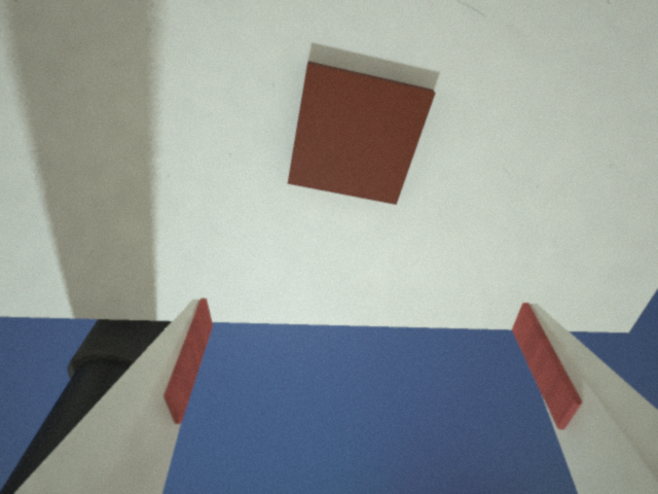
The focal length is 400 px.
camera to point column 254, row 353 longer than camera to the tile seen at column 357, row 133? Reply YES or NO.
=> YES
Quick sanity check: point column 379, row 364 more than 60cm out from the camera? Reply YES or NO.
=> YES
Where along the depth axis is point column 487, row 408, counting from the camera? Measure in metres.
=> 1.610
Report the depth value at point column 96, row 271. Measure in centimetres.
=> 33.9
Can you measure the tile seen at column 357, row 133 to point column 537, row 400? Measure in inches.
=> 66.2
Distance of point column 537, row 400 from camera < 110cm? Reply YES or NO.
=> NO
